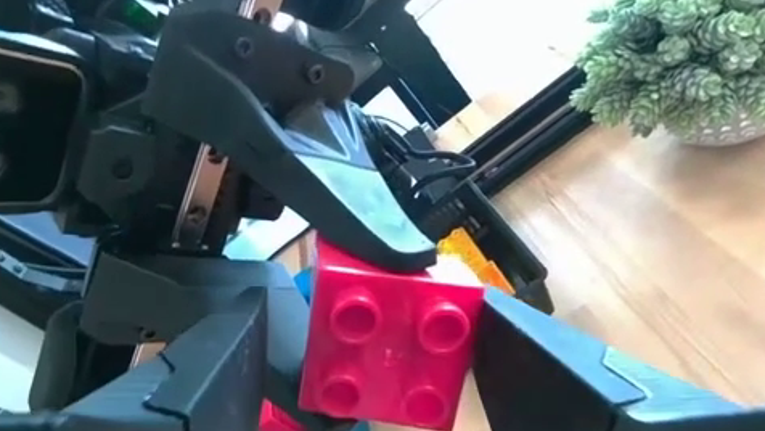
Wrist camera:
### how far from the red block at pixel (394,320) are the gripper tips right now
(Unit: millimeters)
12

